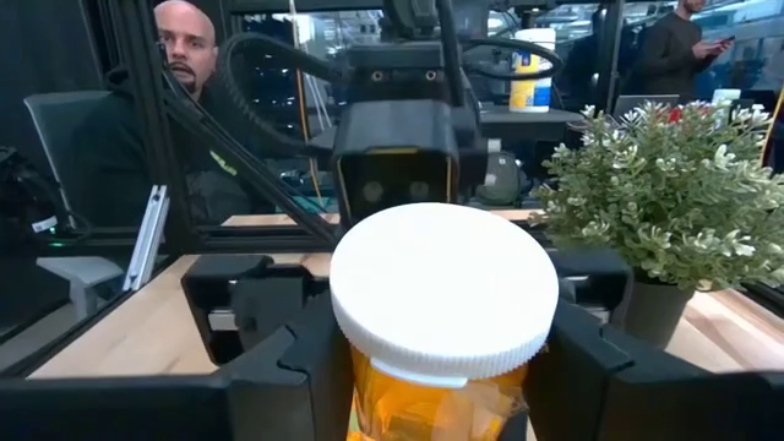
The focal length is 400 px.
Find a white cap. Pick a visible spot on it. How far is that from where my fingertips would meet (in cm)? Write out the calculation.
Where the fingertips would meet: pixel (438, 289), depth ~ 10.9 cm
White cap: pixel (441, 294), depth ~ 7.2 cm
Forward = object depth - fingertip depth = 7.2 - 10.9 = -3.7 cm
Right of the fingertips ~ -0.3 cm
Down from the fingertips ~ -0.5 cm
Straight-line distance = sqrt(forward**2 + right**2 + down**2) = sqrt((-3.7)**2 + (-0.3)**2 + (-0.5)**2) = 3.7 cm
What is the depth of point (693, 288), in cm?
31.0
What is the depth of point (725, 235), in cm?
26.5
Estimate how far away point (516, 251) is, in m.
0.081
